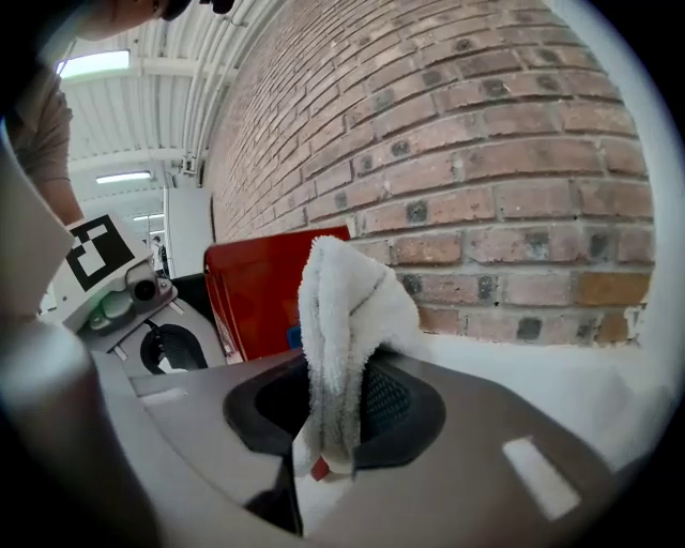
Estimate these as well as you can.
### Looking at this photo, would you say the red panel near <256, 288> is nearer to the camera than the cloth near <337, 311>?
No.

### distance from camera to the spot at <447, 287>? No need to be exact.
Roughly 24 cm.

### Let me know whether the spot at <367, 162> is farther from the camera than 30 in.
No.

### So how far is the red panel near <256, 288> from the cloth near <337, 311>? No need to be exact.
Roughly 12 cm.

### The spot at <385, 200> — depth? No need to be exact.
Roughly 28 cm.

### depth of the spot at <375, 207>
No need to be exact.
Roughly 30 cm.

